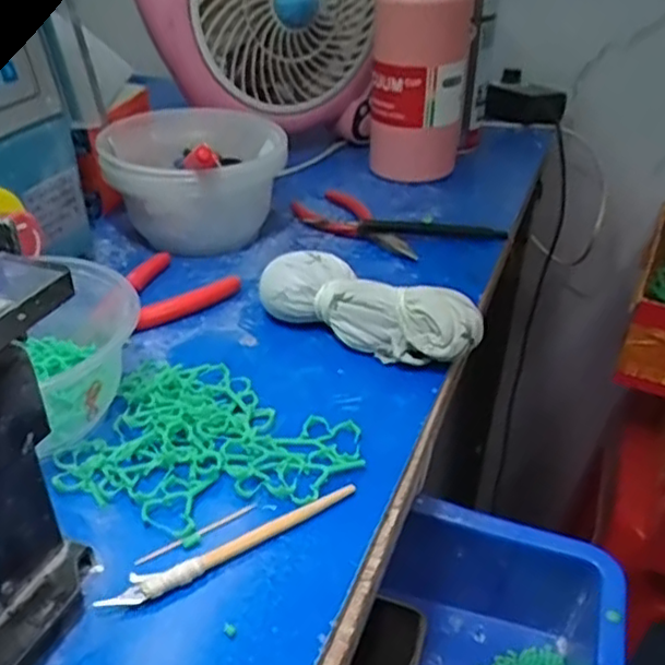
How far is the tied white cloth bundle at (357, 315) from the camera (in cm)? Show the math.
Endpoints: (259, 279), (480, 342)
Real span ≈ 13.8 cm
Span in the image = √((480 − 259)² + (342 − 279)²) = 230 px
Focal length ≈ 710 px
Distance = focal length × real span / span in the image = 710 × 13.8 / 230 = 42.6 cm
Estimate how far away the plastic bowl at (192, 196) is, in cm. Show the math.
Endpoints: (98, 161), (287, 161)
Real span ≈ 14.2 cm
Span in the image = 287 − 98 = 189 px
Distance = focal length × real span / span in the image = 710 × 14.2 / 189 = 53.3 cm
